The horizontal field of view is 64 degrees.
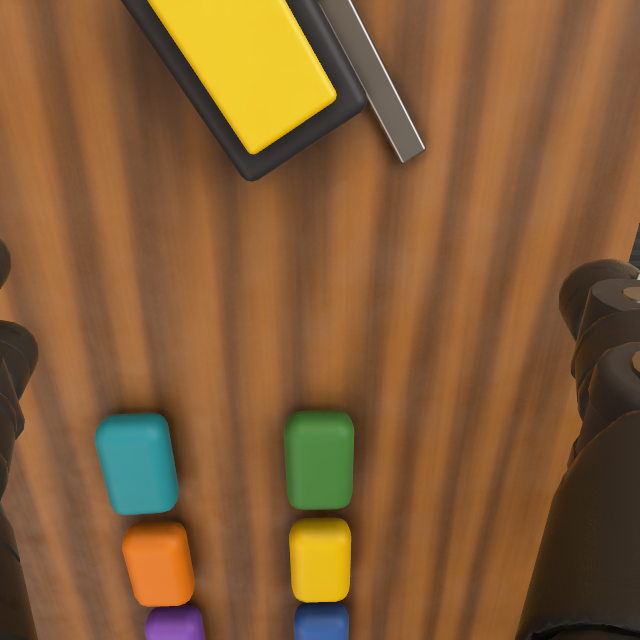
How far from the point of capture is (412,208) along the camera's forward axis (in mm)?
368

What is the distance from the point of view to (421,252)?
1.257ft

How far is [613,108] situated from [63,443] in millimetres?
509

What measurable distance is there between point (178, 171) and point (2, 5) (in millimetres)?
135

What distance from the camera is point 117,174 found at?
35.2 cm

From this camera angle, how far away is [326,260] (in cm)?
38.4

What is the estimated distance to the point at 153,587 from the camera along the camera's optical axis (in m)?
0.50

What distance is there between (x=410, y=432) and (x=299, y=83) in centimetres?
30.9

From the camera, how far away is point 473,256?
0.39 m

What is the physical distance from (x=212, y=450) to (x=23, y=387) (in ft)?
1.10

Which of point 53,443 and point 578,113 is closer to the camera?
point 578,113

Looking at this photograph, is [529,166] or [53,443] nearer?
[529,166]

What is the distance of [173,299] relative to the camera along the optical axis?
396 millimetres

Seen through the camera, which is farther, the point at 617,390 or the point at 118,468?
the point at 118,468

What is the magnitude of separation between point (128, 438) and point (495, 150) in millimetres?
356

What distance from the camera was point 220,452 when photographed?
0.47m

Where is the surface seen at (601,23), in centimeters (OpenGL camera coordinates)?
(17.5, 18.5, -31.7)

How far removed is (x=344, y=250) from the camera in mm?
381

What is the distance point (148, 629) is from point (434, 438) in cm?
36.6

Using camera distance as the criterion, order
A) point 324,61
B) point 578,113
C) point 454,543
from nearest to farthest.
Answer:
point 324,61, point 578,113, point 454,543

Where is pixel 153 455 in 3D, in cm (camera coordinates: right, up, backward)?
(-13.9, -11.3, -42.5)

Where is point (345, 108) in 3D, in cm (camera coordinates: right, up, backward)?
(1.5, 12.2, -29.4)

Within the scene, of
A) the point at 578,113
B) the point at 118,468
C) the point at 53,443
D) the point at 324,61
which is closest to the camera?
the point at 324,61
